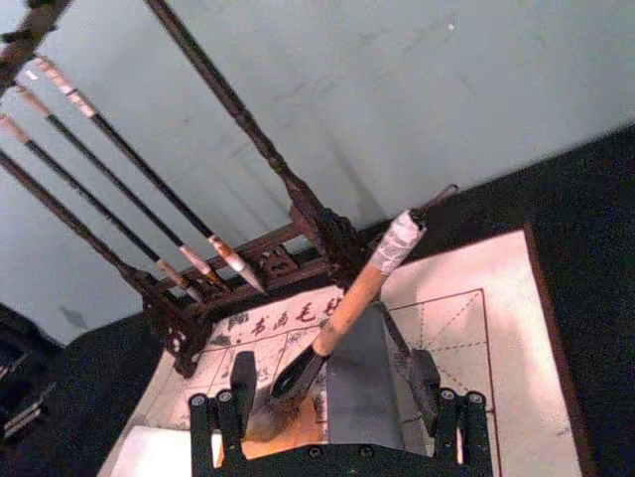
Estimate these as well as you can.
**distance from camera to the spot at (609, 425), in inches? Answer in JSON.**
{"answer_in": 7.9}

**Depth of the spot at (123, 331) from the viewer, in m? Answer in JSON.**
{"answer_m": 0.732}

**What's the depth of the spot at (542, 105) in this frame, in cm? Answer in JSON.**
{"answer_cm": 34.9}

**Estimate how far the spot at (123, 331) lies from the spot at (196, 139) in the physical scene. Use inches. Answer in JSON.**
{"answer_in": 18.0}

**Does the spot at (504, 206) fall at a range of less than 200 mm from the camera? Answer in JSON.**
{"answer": false}

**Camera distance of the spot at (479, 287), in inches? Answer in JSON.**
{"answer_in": 12.1}

